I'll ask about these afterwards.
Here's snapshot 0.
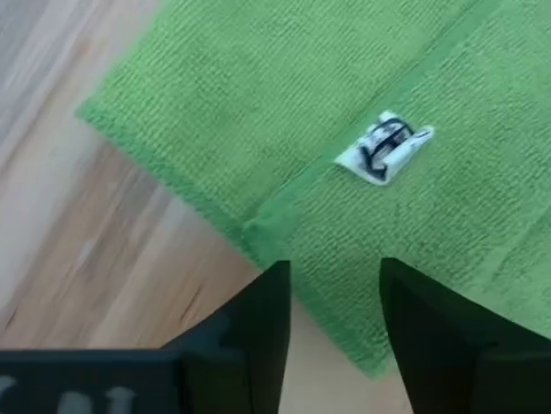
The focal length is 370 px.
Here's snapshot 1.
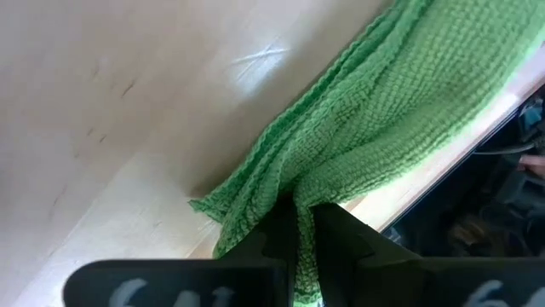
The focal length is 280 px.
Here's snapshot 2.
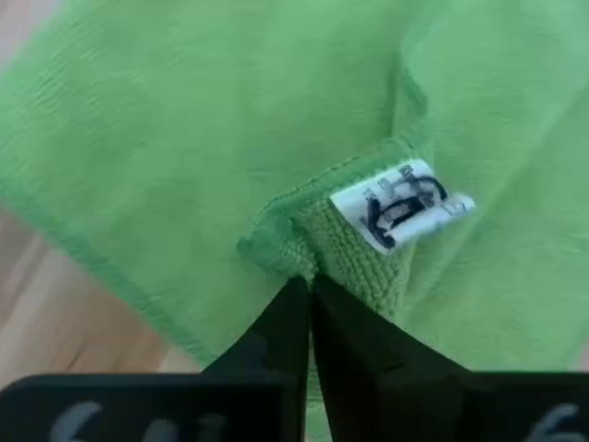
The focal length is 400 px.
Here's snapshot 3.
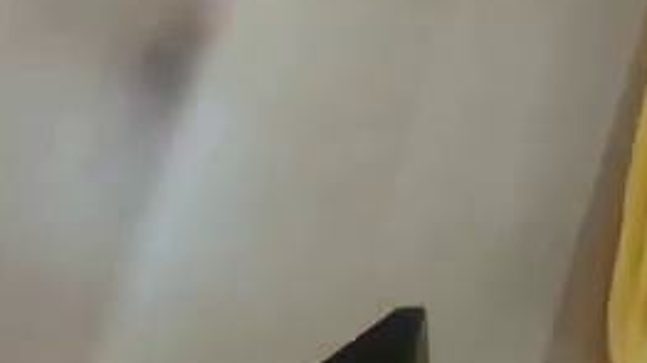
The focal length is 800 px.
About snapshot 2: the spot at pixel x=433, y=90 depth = 13.5 cm
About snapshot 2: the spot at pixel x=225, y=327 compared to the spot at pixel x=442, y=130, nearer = the spot at pixel x=225, y=327
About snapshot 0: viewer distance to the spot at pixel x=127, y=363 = 3.6 cm
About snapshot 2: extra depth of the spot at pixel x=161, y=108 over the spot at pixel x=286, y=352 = 5.2 cm
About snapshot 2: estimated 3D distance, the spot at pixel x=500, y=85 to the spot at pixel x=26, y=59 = 15.1 cm
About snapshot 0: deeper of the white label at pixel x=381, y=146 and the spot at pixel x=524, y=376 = the white label at pixel x=381, y=146
